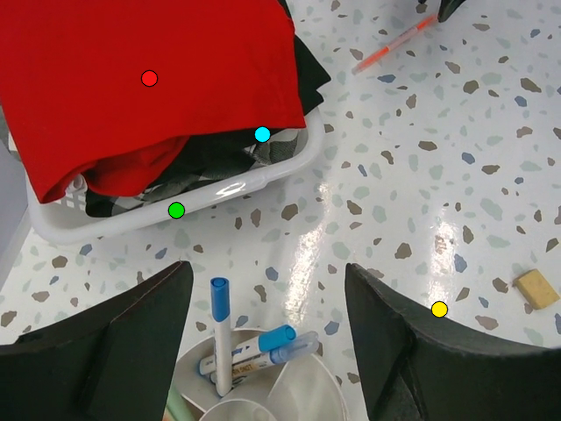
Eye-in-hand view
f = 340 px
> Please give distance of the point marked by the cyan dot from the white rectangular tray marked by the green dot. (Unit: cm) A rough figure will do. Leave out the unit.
9
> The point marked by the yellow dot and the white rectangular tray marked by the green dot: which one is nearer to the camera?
white rectangular tray marked by the green dot
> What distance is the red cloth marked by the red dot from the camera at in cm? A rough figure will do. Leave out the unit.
25
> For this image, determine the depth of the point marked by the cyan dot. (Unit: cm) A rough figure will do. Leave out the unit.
27
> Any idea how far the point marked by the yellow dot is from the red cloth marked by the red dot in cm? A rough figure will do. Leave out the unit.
33
